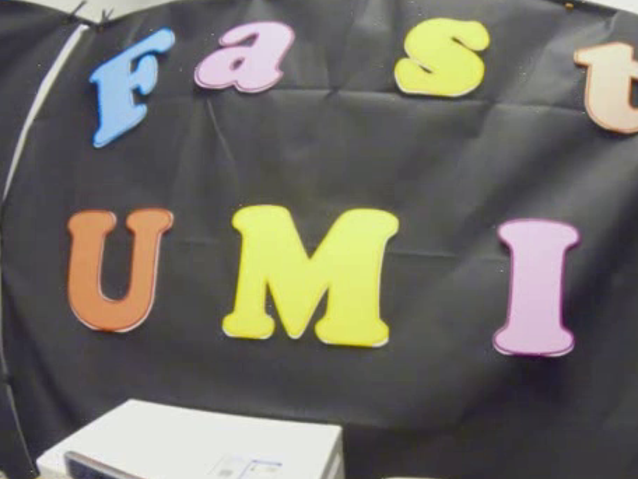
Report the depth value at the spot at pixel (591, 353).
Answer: around 75.7 cm
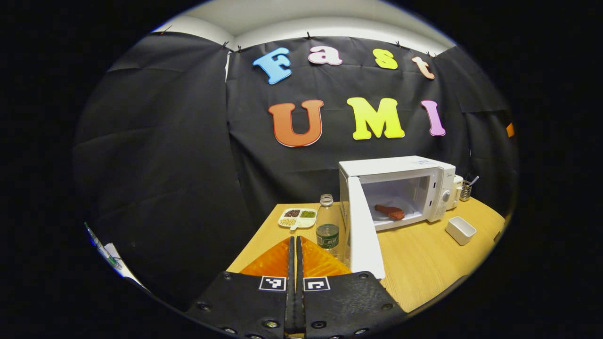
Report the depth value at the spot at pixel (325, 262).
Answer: around 9.3 cm
